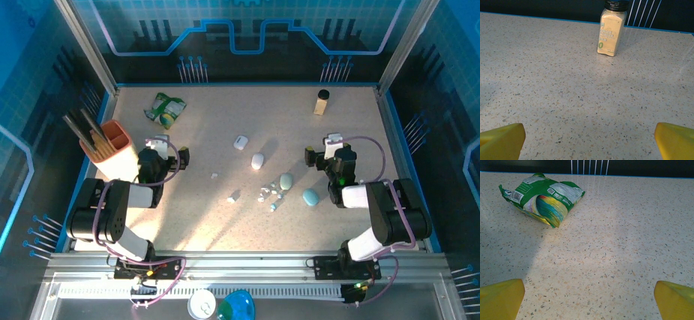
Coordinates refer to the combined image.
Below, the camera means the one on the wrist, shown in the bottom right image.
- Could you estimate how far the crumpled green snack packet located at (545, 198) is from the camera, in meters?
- 0.230 meters
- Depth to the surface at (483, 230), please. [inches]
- 8.6 inches
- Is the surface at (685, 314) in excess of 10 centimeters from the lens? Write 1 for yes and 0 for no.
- 0
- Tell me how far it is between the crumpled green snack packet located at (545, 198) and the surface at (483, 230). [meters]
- 0.119 meters
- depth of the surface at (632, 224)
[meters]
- 0.250 meters
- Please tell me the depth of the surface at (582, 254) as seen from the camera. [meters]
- 0.199 meters
